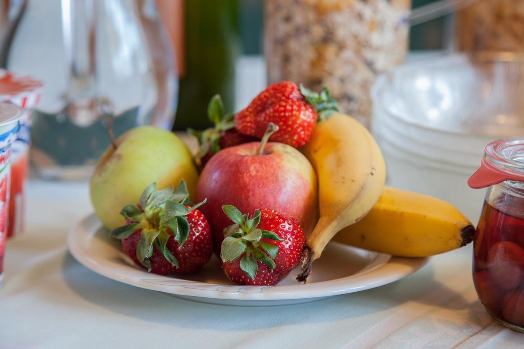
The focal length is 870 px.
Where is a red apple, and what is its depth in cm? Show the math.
Pixel: (258, 184)
Edges: (196, 188), (316, 181)
Apparent size = √((316 - 196)² + (188 - 181)²) = 120 px
Real size ≈ 7.3 cm
Distance from the camera = focal length · real size / apparent size = 870 · 7.3 / 120 = 52.9 cm
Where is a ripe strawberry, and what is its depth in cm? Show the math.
Pixel: (285, 113)
Edges: (235, 122), (337, 104)
Apparent size = √((337 - 235)² + (122 - 104)²) = 104 px
Real size ≈ 6.7 cm
Distance from the camera = focal length · real size / apparent size = 870 · 6.7 / 104 = 56.0 cm
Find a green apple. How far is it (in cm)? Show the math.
Pixel: (138, 170)
Edges: (91, 201), (183, 143)
Apparent size = √((183 - 91)² + (201 - 143)²) = 109 px
Real size ≈ 7.0 cm
Distance from the camera = focal length · real size / apparent size = 870 · 7.0 / 109 = 55.9 cm
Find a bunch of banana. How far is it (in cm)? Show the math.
Pixel: (372, 201)
Edges: (303, 149), (444, 251)
Apparent size = √((444 - 303)² + (251 - 149)²) = 174 px
Real size ≈ 10.7 cm
Distance from the camera = focal length · real size / apparent size = 870 · 10.7 / 174 = 53.5 cm
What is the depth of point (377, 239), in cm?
54.8
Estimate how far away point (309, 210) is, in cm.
53.5
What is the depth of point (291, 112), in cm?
54.7
